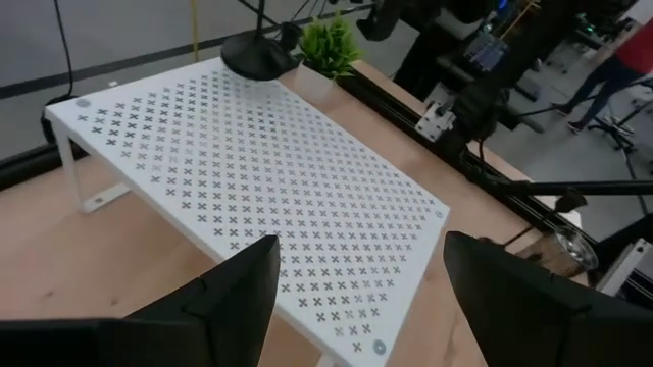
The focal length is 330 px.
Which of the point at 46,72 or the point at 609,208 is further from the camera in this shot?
the point at 609,208

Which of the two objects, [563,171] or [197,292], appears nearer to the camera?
[197,292]

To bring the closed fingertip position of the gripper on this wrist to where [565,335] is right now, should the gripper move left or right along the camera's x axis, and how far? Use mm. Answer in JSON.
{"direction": "right", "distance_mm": 32}

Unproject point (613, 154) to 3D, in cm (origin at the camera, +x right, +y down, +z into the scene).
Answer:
(317.3, -36.1, 363.9)

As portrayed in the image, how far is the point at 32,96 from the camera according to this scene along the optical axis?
136.9 cm

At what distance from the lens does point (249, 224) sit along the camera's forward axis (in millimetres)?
257

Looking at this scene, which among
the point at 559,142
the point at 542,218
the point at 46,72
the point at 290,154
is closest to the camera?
the point at 290,154

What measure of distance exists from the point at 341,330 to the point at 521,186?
0.583m

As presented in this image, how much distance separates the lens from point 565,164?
292.0cm

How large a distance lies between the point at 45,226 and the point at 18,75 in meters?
1.598

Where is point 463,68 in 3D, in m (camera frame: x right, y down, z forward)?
(0.379, -0.332, 0.923)

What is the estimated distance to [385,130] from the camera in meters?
0.694

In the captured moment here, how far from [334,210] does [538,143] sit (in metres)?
3.345

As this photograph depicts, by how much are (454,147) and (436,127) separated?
2.70 inches

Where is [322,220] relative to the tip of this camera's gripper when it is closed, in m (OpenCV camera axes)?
(-0.015, 0.011, 0.179)

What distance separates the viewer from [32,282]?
292mm

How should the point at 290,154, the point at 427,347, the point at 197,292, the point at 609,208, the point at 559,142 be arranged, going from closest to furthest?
the point at 197,292 < the point at 290,154 < the point at 427,347 < the point at 609,208 < the point at 559,142

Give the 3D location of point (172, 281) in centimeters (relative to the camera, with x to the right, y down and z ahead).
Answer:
(-16.1, 9.8, 33.9)

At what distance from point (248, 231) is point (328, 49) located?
1.360 ft

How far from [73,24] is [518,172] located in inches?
89.88

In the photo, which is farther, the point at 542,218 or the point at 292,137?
the point at 542,218

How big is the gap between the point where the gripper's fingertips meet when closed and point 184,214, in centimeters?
17.5

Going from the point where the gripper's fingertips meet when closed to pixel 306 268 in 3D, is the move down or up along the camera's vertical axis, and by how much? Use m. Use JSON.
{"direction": "down", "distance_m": 0.043}

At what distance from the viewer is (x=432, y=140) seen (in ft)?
2.308

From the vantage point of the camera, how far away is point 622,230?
23.88 inches

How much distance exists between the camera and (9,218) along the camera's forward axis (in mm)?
318

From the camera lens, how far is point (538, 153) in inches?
112.30
